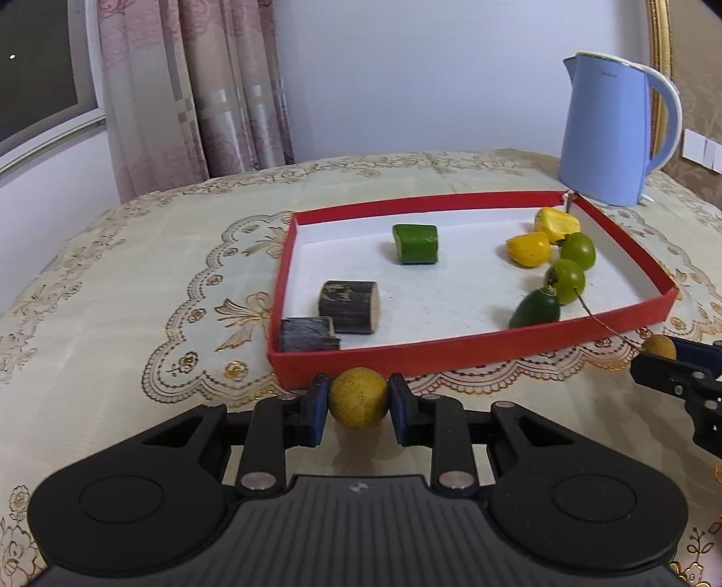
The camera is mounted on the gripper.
(1) Along the viewing direction, how far away is the surface at column 374, row 158 (cm)? Digits only.
Solution: 56
(2) Camera distance of the surface at column 240, row 247 (cm)? Digits only.
Solution: 35
(3) Kindly provide the distance between the surface at column 344, row 303 and the surface at column 293, row 427. In cm, please. Digits only.
Solution: 12
